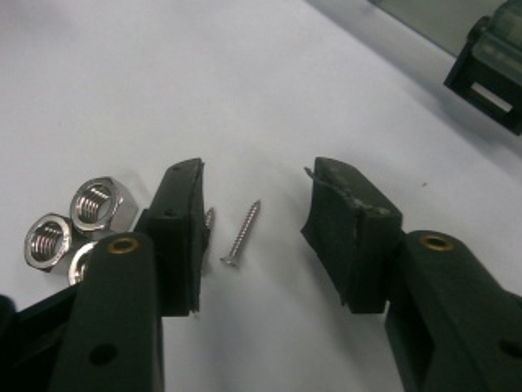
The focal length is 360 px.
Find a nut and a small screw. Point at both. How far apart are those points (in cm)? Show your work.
Nut: at (105, 206), depth ≈ 13.6 cm
Small screw: at (232, 257), depth ≈ 11.6 cm
Gap in the image plane ≈ 5.1 cm
Depth gap = 13.6 − 11.6 = 2.0 cm
Total distance = √(gap in the image plane² + depth gap²) = √(5.1² + 2.0²) = 5.5 cm
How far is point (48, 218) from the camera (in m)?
0.130
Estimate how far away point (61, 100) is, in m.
0.168
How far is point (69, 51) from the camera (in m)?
0.179
